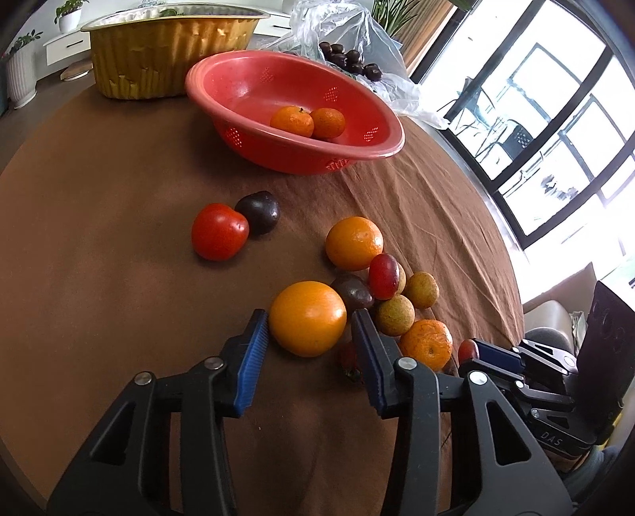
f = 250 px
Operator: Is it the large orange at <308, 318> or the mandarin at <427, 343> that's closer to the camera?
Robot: The large orange
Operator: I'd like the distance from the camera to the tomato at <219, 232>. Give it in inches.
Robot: 4.7 inches
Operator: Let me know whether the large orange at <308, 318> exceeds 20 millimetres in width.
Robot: Yes
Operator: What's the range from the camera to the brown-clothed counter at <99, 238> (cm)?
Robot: 11.2 centimetres
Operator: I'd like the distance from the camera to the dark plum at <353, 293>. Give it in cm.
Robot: 13.4 centimetres
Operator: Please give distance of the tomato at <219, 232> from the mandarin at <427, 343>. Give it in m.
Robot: 0.136 metres
